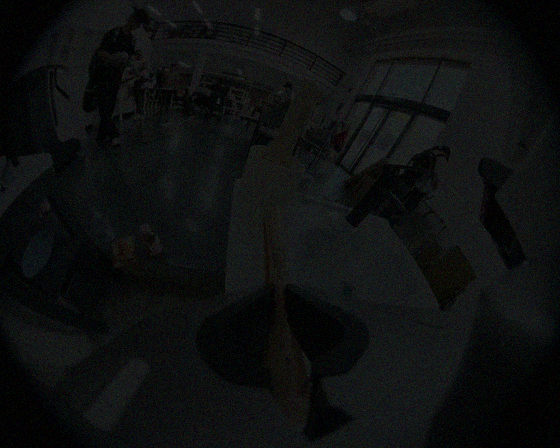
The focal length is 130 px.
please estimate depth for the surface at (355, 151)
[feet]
11.6 feet.
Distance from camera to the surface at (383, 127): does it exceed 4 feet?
Yes.
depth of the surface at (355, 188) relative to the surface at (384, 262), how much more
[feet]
6.5 feet.
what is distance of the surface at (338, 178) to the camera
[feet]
9.2 feet.
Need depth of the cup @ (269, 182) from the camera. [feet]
0.6 feet.
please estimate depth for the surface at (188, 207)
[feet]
2.6 feet.
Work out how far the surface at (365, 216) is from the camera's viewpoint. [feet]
1.0 feet.
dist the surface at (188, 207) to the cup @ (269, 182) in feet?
2.8 feet.
